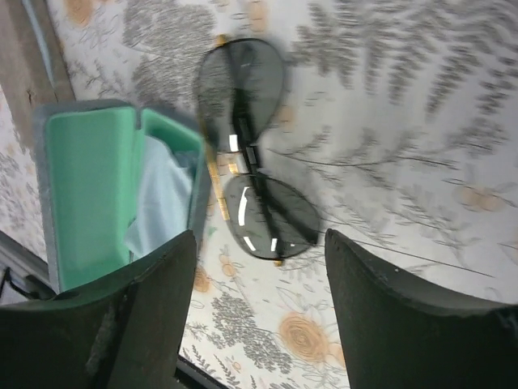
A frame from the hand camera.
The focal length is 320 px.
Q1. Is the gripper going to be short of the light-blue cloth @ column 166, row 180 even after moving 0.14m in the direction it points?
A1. No.

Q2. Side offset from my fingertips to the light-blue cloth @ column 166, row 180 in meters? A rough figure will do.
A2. 0.07m to the left.

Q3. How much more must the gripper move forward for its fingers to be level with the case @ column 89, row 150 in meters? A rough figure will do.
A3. 0.09m.

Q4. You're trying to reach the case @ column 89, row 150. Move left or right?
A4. Left.

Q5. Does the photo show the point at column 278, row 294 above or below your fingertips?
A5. Below.

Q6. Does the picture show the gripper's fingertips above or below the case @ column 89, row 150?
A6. Below.

